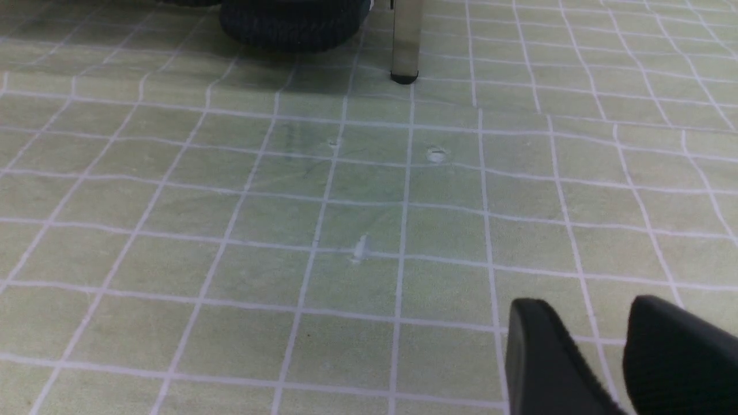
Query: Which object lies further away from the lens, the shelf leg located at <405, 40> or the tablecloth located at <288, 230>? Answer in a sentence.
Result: Given the shelf leg located at <405, 40> and the tablecloth located at <288, 230>, the farther one from the lens is the shelf leg.
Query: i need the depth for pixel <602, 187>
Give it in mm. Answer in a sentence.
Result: Seen from the camera, pixel <602, 187> lies at a depth of 297 mm.
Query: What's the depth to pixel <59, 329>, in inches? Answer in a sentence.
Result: Measured from the camera, pixel <59, 329> is 8.9 in away.
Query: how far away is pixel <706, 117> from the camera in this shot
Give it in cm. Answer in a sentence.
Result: From the lens, pixel <706, 117> is about 35.8 cm away.
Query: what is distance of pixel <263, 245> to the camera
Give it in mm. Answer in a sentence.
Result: From the lens, pixel <263, 245> is about 274 mm away.
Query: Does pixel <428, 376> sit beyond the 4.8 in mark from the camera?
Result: Yes.
